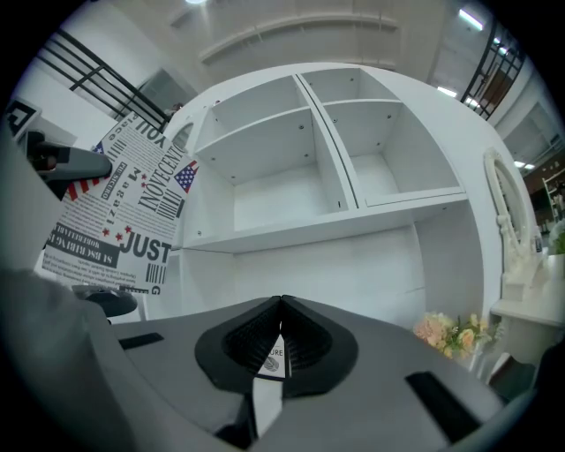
the surface at (346, 261) to the surface at (252, 147) dist (millimetres) = 488
distance from the surface at (371, 173) to the surface at (278, 245) (millimetres) = 449
range to the surface at (270, 292) (millimetres) = 444
the surface at (278, 245) z distance from camera (millimetres) = 425
depth reading for the surface at (252, 147) (millimetres) = 396
distance from camera to the surface at (255, 132) (millimetres) = 342
the surface at (346, 261) depth value (millimetres) = 403
the surface at (350, 238) camera range (millimetres) = 415
